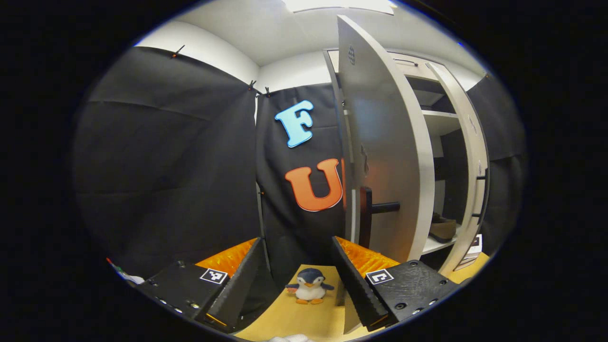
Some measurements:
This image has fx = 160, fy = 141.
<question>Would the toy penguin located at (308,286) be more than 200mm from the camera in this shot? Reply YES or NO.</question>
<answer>YES</answer>
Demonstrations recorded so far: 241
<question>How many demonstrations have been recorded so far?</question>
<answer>241 demonstrations</answer>
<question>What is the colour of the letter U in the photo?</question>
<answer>The letter U is orange.</answer>
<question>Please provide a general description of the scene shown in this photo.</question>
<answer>The photo shows a wide, fisheye view past two gripper fingers towards a penguin figure and a cabinet with an open door. Dark fabric hangs along the walls, and two large colourful letters are displayed on it.</answer>
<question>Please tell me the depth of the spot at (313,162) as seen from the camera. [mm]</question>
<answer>923mm</answer>
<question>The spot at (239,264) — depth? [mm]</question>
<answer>82mm</answer>
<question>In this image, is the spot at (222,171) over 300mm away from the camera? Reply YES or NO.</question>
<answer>YES</answer>
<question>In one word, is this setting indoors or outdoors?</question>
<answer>Indoors</answer>
